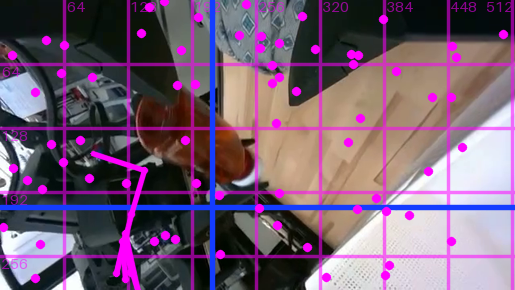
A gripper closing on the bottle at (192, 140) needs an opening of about 3.4 cm.
